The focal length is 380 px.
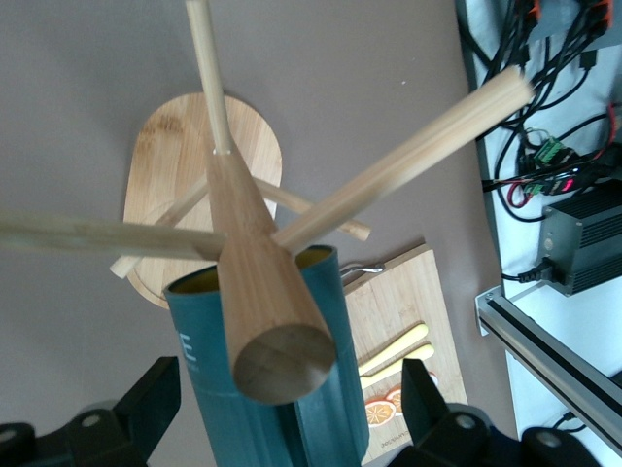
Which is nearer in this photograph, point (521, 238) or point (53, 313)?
point (53, 313)

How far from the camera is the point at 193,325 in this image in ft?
0.359

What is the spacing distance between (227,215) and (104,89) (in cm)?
23.6

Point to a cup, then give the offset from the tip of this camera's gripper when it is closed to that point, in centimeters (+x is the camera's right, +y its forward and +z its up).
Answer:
(224,428), offset (-1.8, -4.6, 0.2)

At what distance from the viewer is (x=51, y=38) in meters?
0.275

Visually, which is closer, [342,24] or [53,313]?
[342,24]

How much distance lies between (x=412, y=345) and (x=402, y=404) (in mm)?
365

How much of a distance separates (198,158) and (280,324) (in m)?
0.281

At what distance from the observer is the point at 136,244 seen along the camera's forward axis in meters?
0.103

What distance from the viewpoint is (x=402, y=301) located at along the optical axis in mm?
461

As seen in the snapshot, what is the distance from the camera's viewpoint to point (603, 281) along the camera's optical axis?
1.658 ft

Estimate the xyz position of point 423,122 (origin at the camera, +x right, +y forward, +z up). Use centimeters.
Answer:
(11.2, 38.7, 11.9)

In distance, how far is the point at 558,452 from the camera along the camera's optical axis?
0.091 metres

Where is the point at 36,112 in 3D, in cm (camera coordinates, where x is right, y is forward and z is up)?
(-21.6, 29.0, 9.7)

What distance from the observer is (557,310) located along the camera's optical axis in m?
0.603

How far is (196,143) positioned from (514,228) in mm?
413

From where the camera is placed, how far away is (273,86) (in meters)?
0.331

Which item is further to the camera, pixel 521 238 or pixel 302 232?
pixel 521 238
